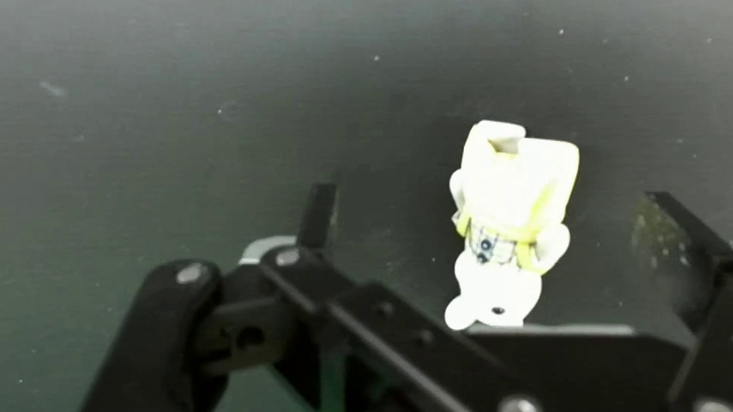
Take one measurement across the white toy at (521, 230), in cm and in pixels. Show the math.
Actual size ~ 4.3 cm
Edge pixels: (452, 222), (569, 236)
Apparent size = sqrt((569 - 452)**2 + (236 - 222)**2) = 118 px
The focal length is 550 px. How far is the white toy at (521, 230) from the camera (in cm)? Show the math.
Distance from the camera = focal length * actual size / apparent size = 550 * 4.3 / 118 = 20.0 cm
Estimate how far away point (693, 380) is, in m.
0.074
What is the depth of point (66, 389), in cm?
28.5
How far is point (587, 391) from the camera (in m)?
0.083
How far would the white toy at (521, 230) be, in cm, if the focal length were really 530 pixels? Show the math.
Distance from the camera = focal length * actual size / apparent size = 530 * 4.3 / 118 = 19.3 cm
